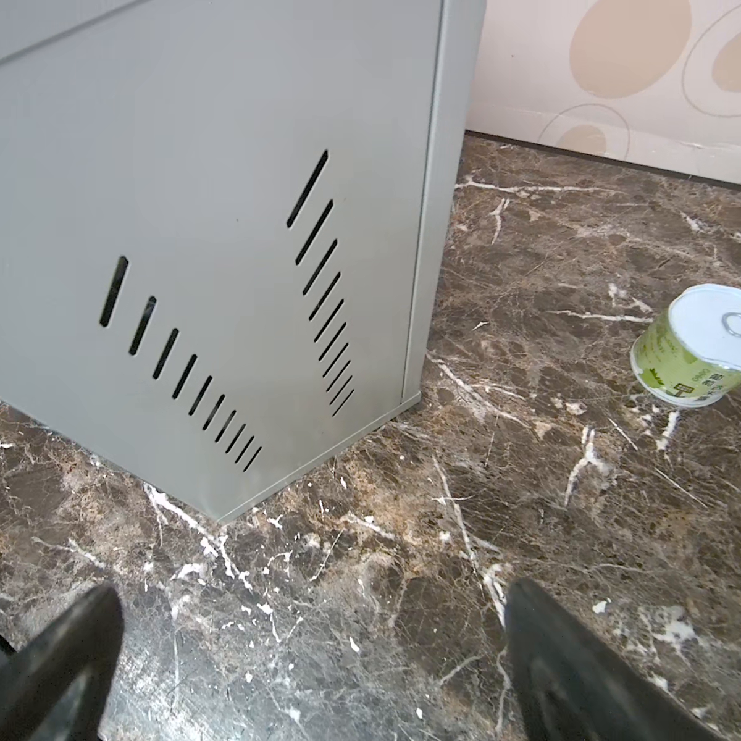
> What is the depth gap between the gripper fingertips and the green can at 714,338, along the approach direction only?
~22.8 centimetres
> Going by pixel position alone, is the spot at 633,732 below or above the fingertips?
Below
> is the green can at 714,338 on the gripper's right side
Yes
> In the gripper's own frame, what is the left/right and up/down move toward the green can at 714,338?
31.2 centimetres right; 3.8 centimetres down
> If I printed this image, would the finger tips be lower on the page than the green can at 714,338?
Yes
